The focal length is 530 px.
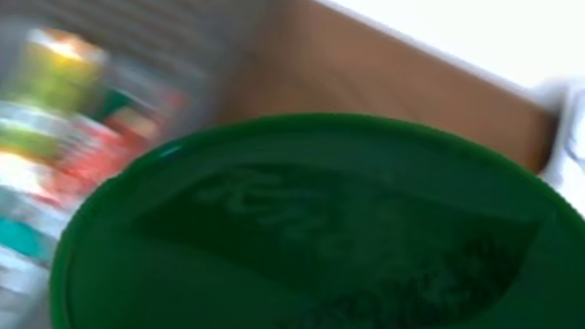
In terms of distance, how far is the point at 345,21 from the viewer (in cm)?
65.9

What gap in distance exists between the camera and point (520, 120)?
65.4 cm

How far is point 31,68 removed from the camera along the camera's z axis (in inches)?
19.41

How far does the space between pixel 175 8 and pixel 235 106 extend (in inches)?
6.14

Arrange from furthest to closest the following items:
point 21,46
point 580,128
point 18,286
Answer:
1. point 580,128
2. point 21,46
3. point 18,286

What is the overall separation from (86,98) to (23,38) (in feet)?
0.29

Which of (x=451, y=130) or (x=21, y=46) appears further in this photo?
(x=451, y=130)

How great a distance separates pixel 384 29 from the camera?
0.67 metres

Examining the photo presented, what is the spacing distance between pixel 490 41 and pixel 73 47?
1.549 feet

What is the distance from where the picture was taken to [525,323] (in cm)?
7.1

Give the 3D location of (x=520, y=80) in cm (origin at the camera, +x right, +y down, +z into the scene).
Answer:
(29.8, -11.0, 67.0)

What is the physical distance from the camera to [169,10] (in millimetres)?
442

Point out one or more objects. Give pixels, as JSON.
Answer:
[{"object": "green-lidded tub", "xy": [334, 281]}]

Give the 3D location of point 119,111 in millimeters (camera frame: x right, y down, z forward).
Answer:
(-160, -50, 494)

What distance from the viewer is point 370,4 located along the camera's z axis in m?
0.65

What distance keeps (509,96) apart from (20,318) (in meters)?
0.59

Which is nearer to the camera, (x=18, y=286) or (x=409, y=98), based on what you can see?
(x=18, y=286)

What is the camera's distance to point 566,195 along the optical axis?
58.2cm
